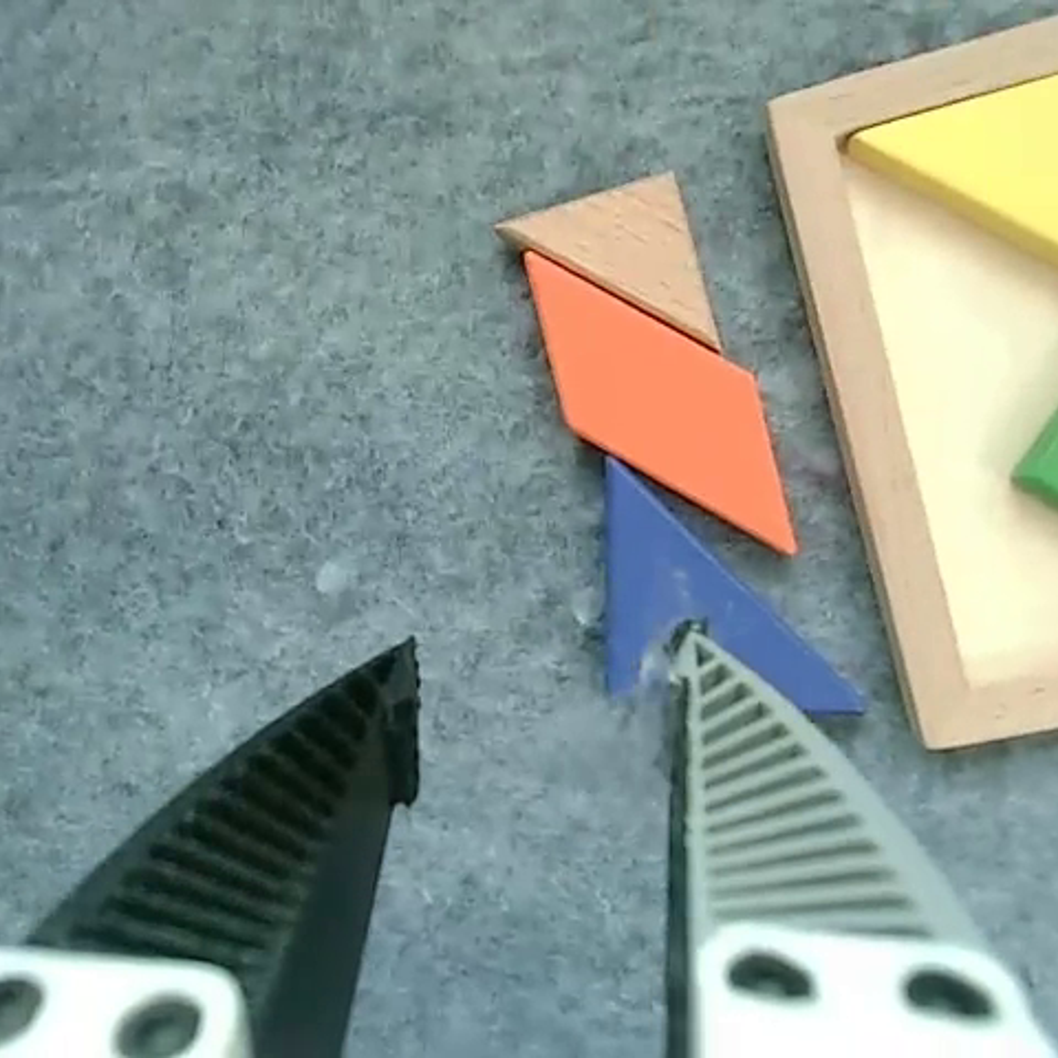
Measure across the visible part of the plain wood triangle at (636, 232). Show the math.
Real size ~ 2.3 cm
Opposite edges: (607, 289), (667, 173)
Size in pixels = sqrt((667 - 607)**2 + (289 - 173)**2) = 131 px
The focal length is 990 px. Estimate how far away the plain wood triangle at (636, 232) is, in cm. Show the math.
Depth = focal length * real size / size in pixels = 990 * 2.3 / 131 = 17.4 cm
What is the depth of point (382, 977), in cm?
20.5
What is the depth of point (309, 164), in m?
0.203
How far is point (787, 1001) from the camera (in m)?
0.072
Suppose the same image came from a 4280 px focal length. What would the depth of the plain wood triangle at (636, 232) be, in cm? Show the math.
Depth = focal length * real size / size in pixels = 4280 * 2.3 / 131 = 75.1 cm
